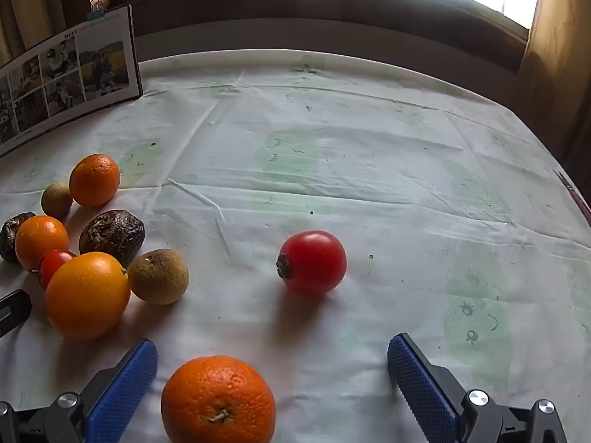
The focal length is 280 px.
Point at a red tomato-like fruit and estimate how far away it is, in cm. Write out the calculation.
Position in the image: (312, 262)
Edge pixels: (276, 263), (347, 263)
Span in pixels = 347 - 276 = 71 px
Real span ≈ 2.9 cm
Distance from the camera = focal length × real span / span in pixels = 280 × 2.9 / 71 = 11.4 cm
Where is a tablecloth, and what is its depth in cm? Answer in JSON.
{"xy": [367, 162], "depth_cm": 18.8}
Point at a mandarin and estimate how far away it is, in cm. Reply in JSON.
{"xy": [218, 411], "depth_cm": 7.1}
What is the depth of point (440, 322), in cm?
11.5
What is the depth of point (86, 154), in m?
0.217
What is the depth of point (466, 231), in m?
0.148
